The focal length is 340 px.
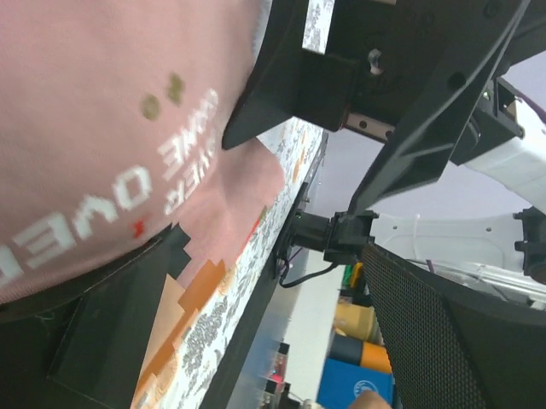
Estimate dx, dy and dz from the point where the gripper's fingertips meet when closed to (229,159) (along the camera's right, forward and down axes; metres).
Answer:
(-0.022, 0.067, -0.049)

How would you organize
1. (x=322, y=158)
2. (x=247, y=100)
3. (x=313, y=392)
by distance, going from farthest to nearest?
(x=313, y=392) > (x=322, y=158) > (x=247, y=100)

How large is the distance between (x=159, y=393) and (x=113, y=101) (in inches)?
8.37

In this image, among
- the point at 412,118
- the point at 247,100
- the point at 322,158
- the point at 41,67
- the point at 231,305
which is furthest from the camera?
the point at 322,158

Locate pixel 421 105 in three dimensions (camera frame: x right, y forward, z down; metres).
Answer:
(0.078, 0.166, -0.051)

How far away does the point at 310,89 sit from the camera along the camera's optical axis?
0.793ft

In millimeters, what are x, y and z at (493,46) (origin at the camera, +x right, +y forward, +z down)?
(106, 153, -75)

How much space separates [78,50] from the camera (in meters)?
0.079

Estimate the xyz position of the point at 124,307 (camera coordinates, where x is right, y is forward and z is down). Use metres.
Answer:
(-0.045, 0.106, 0.032)

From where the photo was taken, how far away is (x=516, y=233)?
0.420 metres

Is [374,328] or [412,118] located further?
[374,328]

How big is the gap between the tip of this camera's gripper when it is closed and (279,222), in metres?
0.348

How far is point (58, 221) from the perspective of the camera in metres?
0.089

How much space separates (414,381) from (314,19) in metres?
0.427

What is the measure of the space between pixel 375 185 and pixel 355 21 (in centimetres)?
11.7

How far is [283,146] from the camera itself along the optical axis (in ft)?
1.372

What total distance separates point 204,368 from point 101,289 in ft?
0.855

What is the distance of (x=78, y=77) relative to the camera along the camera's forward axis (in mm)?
81

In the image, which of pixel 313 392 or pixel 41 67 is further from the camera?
pixel 313 392

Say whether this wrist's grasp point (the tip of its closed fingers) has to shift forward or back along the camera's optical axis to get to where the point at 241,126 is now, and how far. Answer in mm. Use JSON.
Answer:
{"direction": "forward", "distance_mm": 61}

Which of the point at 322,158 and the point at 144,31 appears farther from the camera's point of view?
the point at 322,158

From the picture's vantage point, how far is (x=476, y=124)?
0.277 metres

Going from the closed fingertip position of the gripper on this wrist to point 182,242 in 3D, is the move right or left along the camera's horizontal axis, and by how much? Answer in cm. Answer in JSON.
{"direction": "left", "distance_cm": 3.9}

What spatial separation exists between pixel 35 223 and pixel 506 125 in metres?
0.333

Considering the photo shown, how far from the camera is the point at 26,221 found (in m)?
0.081

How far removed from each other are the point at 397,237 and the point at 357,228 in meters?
0.063

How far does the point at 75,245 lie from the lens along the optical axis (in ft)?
0.320
